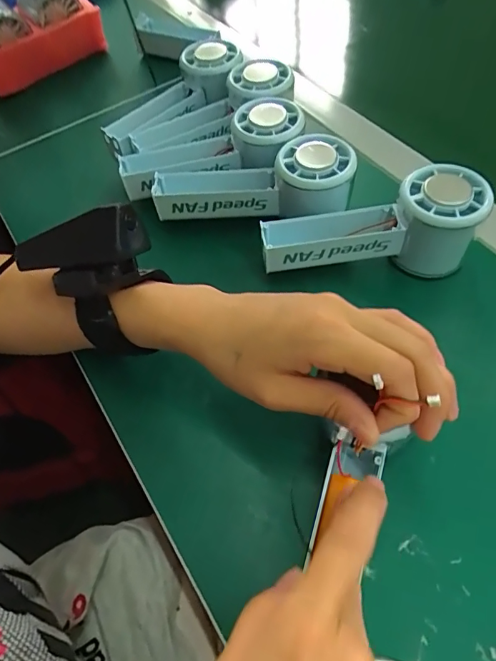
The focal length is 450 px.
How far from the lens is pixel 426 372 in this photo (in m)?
0.192

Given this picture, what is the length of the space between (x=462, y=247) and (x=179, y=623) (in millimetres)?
356

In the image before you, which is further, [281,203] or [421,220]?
[281,203]

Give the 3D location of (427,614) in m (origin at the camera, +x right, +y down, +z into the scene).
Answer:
(0.088, 0.140, 0.221)

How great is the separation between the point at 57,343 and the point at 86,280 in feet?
0.260

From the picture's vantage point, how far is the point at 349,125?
17.44 inches

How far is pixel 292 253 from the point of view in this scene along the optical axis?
0.308m

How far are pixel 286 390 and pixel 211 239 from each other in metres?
0.188

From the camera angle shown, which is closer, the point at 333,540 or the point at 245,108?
the point at 333,540

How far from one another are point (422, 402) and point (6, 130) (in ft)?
1.689

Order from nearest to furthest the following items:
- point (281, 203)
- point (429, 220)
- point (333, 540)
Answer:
point (333, 540) < point (429, 220) < point (281, 203)

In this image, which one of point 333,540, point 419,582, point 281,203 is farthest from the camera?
point 281,203

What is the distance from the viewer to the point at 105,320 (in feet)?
0.833

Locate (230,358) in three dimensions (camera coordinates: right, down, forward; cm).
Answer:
(-0.8, 1.3, 21.5)

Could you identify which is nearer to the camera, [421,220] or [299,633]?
[299,633]

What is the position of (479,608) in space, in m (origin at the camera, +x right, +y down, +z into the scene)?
(0.114, 0.136, 0.220)

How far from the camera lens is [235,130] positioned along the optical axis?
0.349 meters

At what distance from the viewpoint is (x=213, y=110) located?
1.338 ft

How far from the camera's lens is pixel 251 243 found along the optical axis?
0.355m

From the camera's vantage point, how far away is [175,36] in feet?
1.694

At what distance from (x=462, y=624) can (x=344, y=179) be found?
26.9 centimetres

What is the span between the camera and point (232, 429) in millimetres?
290

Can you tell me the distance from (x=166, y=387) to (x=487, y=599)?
0.717 ft
